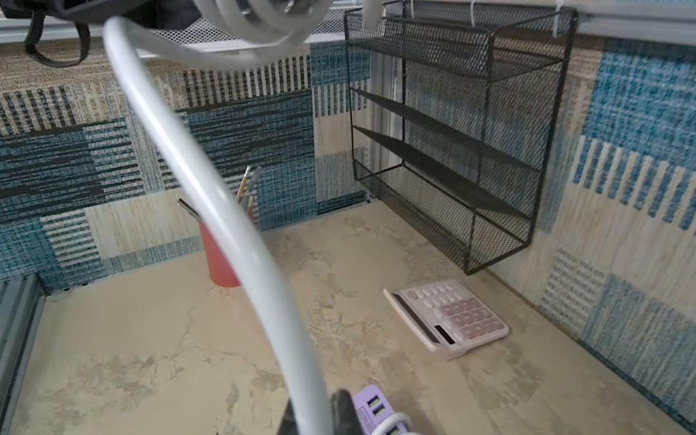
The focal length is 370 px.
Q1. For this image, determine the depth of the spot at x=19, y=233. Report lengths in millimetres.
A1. About 623 millimetres.

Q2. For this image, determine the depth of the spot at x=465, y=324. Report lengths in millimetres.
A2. About 549 millimetres.

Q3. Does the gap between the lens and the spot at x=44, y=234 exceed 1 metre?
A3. No.

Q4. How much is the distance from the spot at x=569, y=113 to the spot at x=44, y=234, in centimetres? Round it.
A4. About 87 centimetres.

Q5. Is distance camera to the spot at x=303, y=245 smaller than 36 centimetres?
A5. No.

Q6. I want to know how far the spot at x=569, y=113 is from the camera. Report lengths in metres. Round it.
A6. About 0.51 metres.

